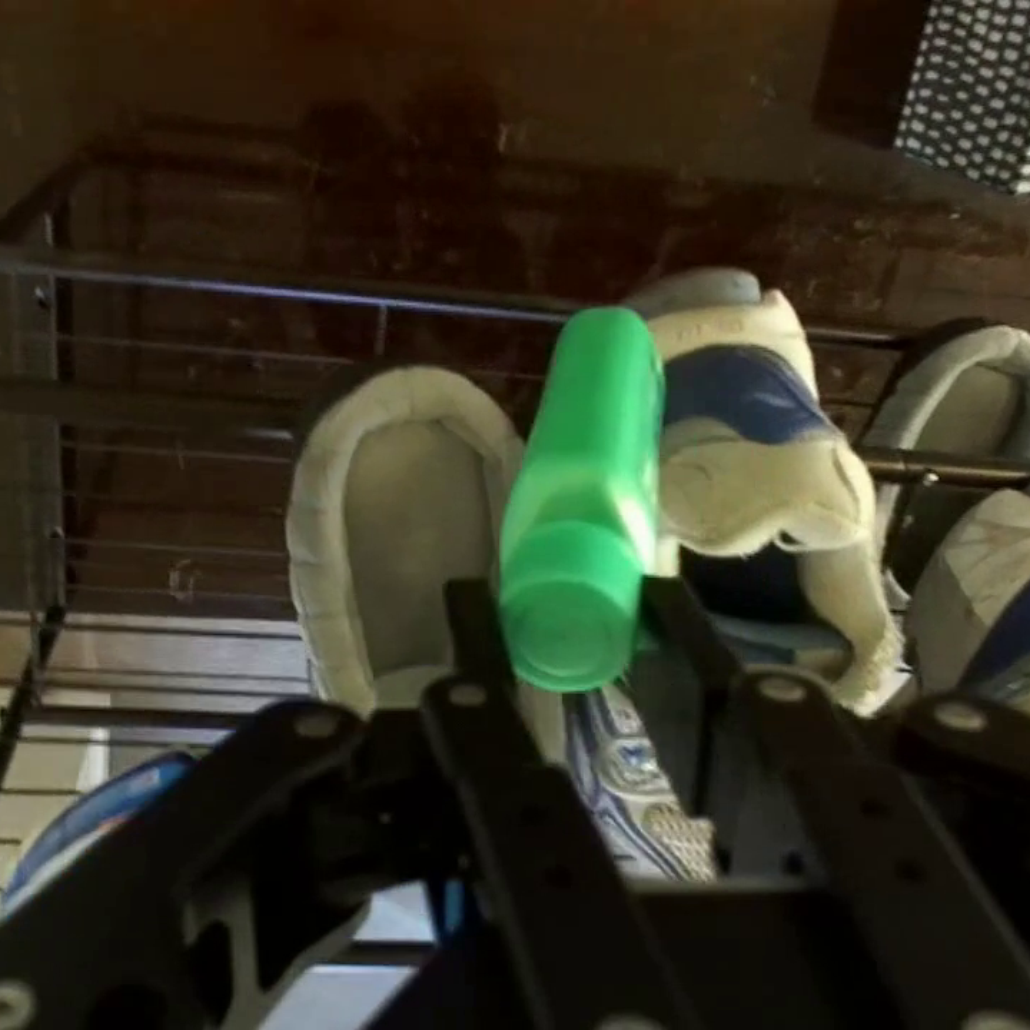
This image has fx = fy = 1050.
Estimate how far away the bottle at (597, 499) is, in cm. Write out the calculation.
Real span ≈ 2.4 cm
Opposite edges: (510, 495), (656, 503)
Apparent span = √((656 − 510)² + (503 − 495)²) = 146 px
Depth = focal length × real span / apparent span = 1050 × 2.4 / 146 = 17.3 cm
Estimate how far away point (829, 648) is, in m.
0.342
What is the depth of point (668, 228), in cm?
67.4
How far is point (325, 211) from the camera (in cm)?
66.1
